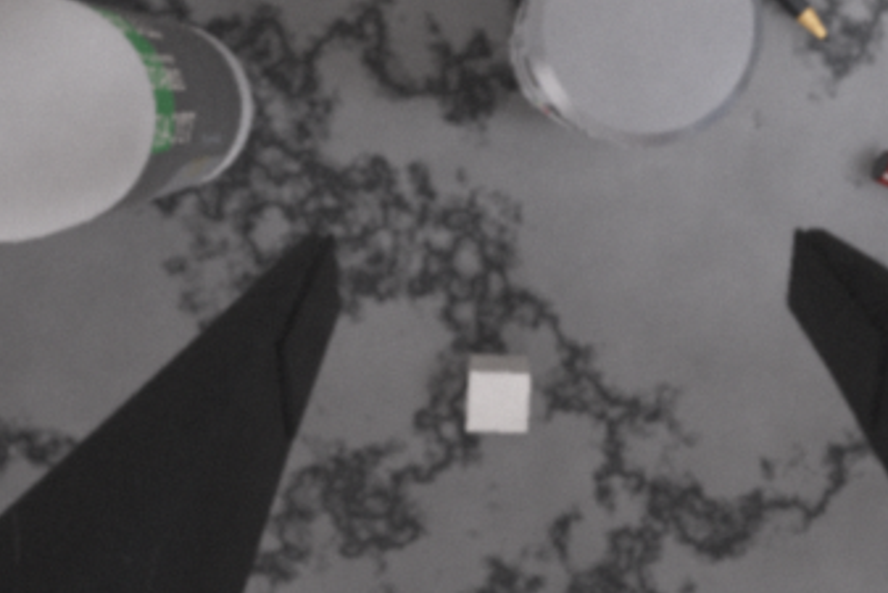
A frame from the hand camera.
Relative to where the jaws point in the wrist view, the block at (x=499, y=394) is one hundred thirty-six millimetres down.
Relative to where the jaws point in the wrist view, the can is twenty millimetres up.
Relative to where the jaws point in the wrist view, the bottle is nine millimetres up.
